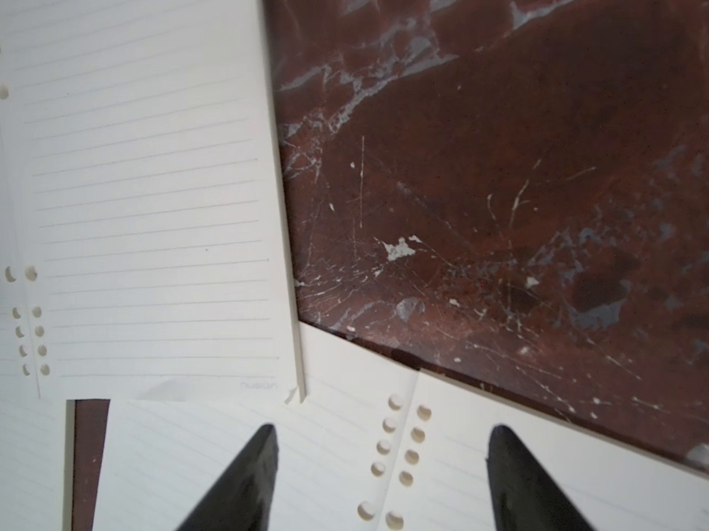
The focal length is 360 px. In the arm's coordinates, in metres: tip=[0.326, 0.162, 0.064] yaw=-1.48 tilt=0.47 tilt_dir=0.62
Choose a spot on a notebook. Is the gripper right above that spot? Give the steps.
Notebook: pixel (380, 482)
Where the gripper would land: (418, 356)
Gap right in the picture ≈ -0.015 m
Gap up in the picture ≈ -0.052 m
Picture right, in the arm's axes = (cos(yaw), sin(yaw)) = (cos(-1.48), sin(-1.48)) = (0.091, -0.996)
Picture up, in the arm's axes = (-sin(yaw), cos(yaw)) = (0.996, 0.091)
Move = gap right × picture right + gap up × picture up = -0.015 × (0.091, -0.996) + (-0.052) × (0.996, 0.091) = (-0.053, 0.010) m
Goal = tip + move = (0.326, 0.162) + (-0.053, 0.010) = (0.273, 0.172) m
Length of the move = √((-0.053)² + 0.010²) = 0.054 m
Lined up (within 0.02 m)? 0.054 ≥ 0.02, so no
